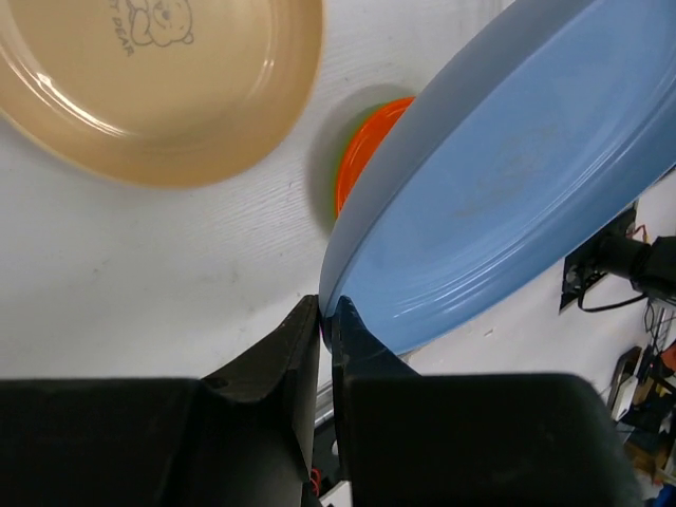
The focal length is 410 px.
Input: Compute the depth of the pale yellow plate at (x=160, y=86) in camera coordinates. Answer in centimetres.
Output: 24.6 centimetres, roughly.
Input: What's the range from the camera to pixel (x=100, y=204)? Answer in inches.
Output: Estimated at 10.1 inches.
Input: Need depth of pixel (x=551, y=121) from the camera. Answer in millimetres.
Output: Depth: 172 millimetres.
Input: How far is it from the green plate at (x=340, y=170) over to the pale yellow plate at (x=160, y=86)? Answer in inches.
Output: Approximately 5.4 inches.
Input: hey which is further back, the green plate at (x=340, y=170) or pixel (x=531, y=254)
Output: The green plate at (x=340, y=170), it's more distant.
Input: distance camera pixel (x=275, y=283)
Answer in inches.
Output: I'd say 13.7 inches.
